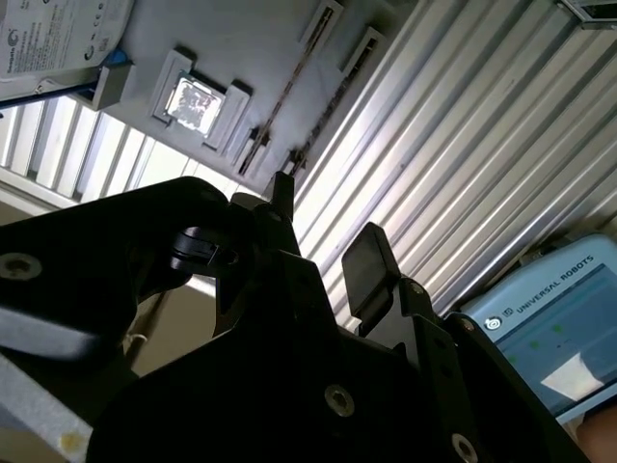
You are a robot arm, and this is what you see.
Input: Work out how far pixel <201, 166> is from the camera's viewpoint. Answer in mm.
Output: Around 329 millimeters
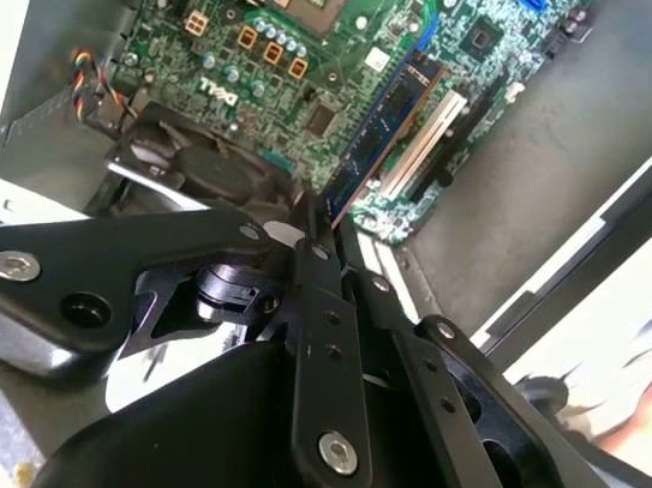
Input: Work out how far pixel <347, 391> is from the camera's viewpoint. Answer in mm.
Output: Around 75 millimeters
